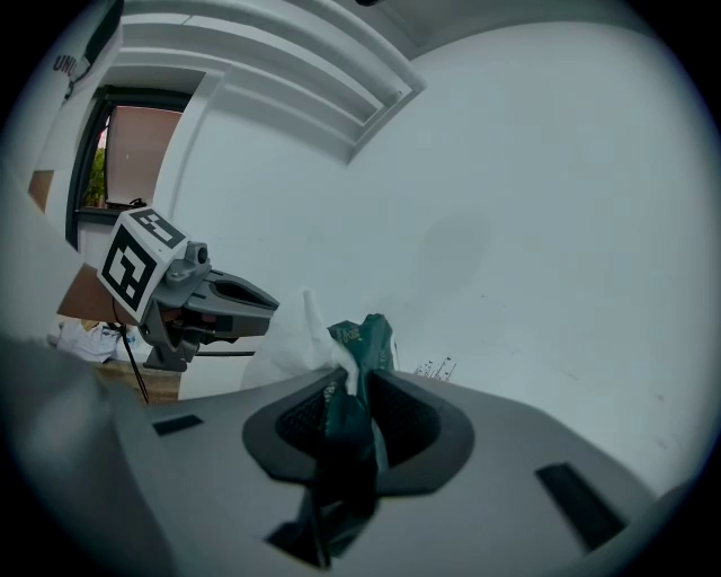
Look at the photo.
Of the white tissue at (295, 339) and pixel (257, 320), nearest the camera position is the white tissue at (295, 339).
Relative to the camera, pixel (420, 171) sits at a depth of 495 mm.
From the viewpoint of this photo, pixel (455, 319) is 389 mm away.
Relative to the camera, pixel (457, 268) sits at a depth of 395 mm.
